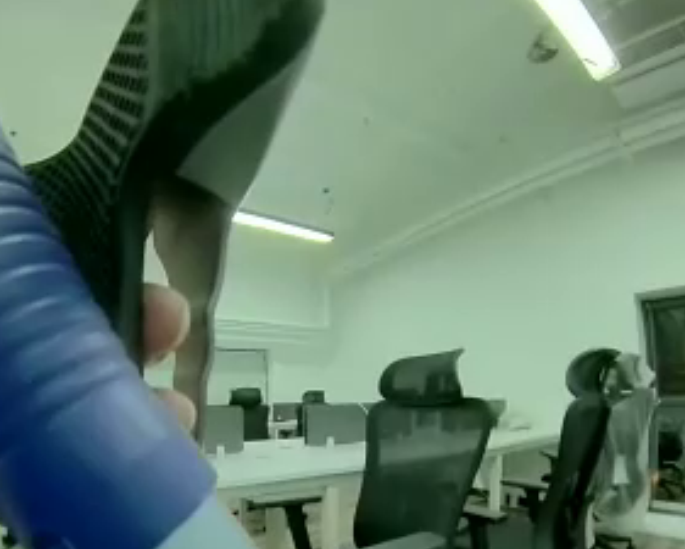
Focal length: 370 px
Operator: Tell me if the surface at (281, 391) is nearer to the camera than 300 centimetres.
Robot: no
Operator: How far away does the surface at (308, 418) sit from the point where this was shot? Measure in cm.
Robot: 215.0
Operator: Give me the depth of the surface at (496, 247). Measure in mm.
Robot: 4111
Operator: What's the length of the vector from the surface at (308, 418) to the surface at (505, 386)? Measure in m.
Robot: 2.443
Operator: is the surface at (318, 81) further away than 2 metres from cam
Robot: yes
